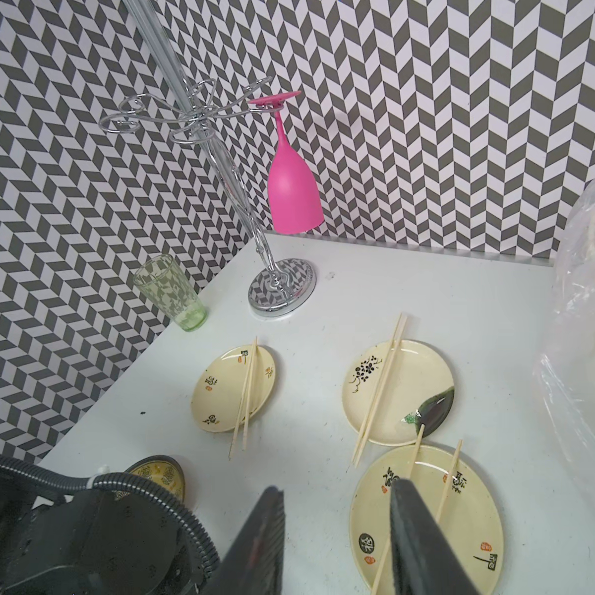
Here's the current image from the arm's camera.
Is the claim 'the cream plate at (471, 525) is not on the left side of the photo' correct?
yes

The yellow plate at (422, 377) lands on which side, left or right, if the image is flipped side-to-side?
left

